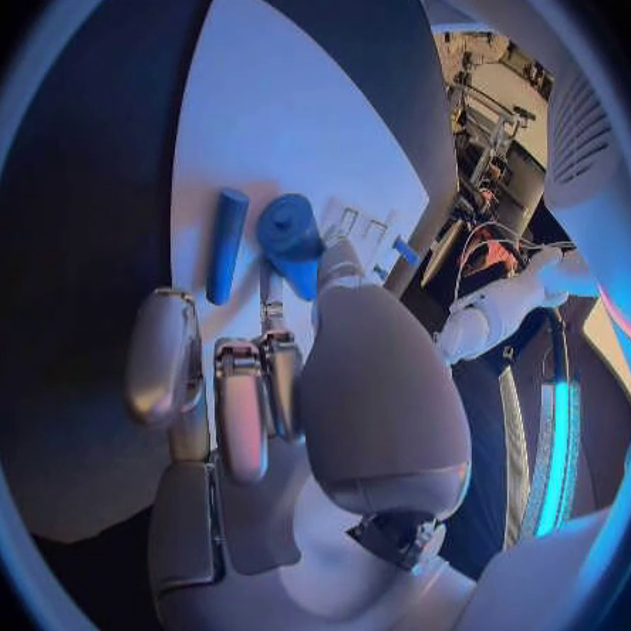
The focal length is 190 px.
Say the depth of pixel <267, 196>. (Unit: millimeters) It's roughly 98 mm from the lens.
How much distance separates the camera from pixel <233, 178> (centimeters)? The depth is 7.9 cm.
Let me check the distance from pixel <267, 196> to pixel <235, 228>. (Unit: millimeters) They're about 31 mm apart.
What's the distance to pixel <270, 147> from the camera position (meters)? 0.082 m, roughly.
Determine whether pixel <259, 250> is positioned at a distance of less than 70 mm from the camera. No
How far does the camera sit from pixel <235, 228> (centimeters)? About 7.8 cm from the camera.
